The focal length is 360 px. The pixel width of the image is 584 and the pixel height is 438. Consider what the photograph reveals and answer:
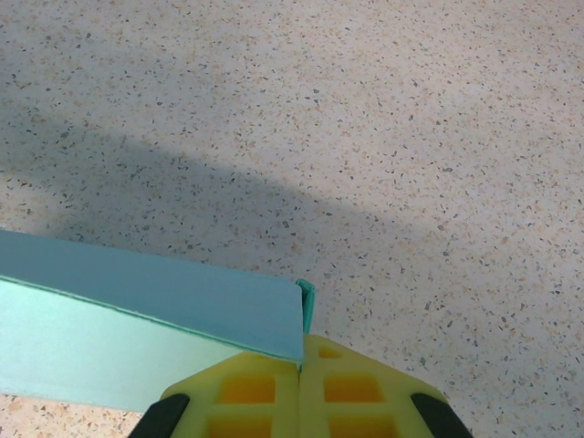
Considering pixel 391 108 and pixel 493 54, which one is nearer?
pixel 391 108

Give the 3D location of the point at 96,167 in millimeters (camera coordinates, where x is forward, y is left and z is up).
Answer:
(223, 124, 35)

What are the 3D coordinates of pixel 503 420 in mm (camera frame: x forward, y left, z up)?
(195, -116, -109)

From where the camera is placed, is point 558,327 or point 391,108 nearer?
point 558,327

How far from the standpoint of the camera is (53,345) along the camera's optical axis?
3.70 inches

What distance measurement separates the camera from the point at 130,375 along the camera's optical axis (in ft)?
0.323

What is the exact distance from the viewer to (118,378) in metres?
0.099

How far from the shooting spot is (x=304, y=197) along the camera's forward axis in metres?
0.229

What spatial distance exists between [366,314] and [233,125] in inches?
5.90

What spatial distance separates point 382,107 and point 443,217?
0.300 ft

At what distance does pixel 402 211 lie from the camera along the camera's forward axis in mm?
233

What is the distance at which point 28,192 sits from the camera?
21.3 centimetres

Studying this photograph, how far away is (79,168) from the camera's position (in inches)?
8.72

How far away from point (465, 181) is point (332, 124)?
0.329 feet

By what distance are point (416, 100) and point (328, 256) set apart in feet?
0.462

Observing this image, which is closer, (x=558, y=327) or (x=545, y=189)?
(x=558, y=327)

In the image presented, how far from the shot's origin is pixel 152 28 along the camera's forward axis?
26.5cm
